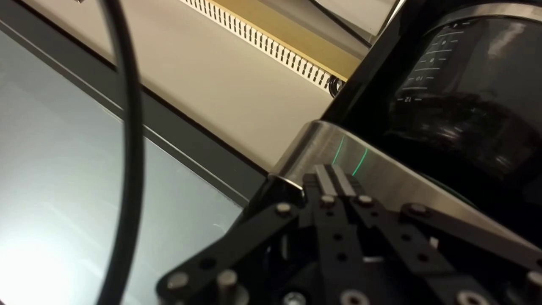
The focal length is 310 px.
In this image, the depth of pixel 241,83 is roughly six hundred twenty-nine millimetres.
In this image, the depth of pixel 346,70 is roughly five hundred seventy-seven millimetres.
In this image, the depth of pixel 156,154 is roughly six hundred forty-six millimetres.
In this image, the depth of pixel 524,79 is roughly two hundred fourteen millimetres.
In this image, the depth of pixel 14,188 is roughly six hundred seventy-three millimetres.
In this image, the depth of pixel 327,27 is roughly six hundred twenty-nine millimetres.
